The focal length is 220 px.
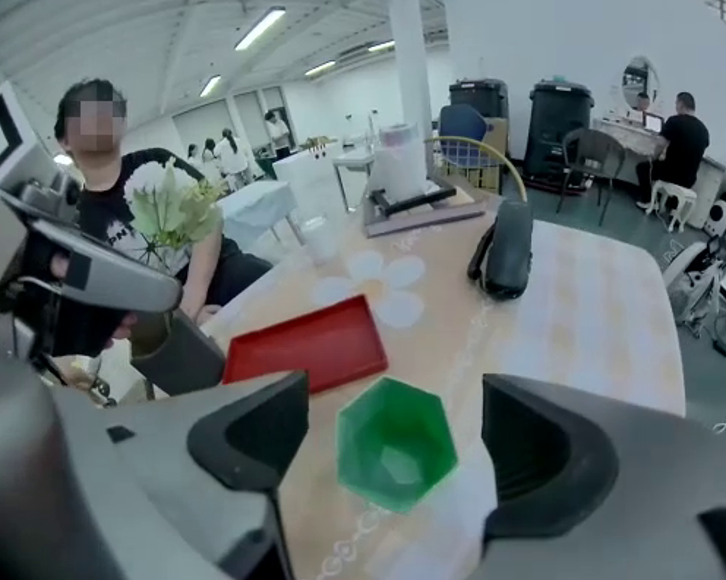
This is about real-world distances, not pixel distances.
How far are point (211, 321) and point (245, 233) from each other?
151.0cm

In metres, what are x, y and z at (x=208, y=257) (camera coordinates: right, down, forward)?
(-0.420, -0.078, 0.542)

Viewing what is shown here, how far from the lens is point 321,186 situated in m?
3.422

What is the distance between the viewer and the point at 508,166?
52.3 cm

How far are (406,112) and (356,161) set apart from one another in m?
0.917

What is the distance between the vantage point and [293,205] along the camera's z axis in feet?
5.860

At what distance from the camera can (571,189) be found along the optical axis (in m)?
1.394

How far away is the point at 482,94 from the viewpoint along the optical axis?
1.343 metres

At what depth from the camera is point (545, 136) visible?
126.2 cm

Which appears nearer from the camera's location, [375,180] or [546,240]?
[546,240]

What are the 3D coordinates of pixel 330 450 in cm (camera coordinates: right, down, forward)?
(-3.2, 14.4, 18.0)

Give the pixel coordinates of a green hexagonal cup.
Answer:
[397, 443]

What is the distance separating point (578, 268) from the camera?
22.2 centimetres

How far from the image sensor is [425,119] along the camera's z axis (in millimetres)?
1755

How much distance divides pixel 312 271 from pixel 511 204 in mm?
344

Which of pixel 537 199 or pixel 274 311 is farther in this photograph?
pixel 537 199

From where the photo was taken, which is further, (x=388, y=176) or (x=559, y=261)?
(x=388, y=176)

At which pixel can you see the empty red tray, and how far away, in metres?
[308,344], 0.267 metres

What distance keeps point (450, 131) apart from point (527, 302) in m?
1.670
